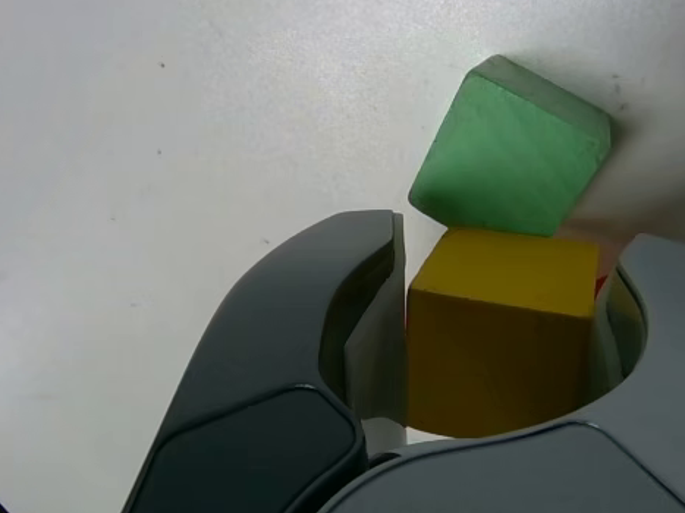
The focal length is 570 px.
[INFO] sensor-to-green cube near [509, 150] distance: 5.7 in
[INFO] depth at the yellow cube near [503, 333]: 4.5 in
[INFO] camera-to-spot at pixel [307, 355] distance: 3.2 in
[INFO] the spot at pixel [151, 28] ↔ the spot at pixel [35, 266] distance: 5.7 in
[INFO] closer to camera (the spot at pixel [321, 150] vs the spot at pixel [85, 178]): the spot at pixel [321, 150]
[INFO] depth reading for the spot at pixel [412, 21]: 7.0 in
[INFO] measured depth of the spot at pixel [35, 266]: 11.5 in
[INFO] the spot at pixel [151, 28] camera distance: 8.4 in
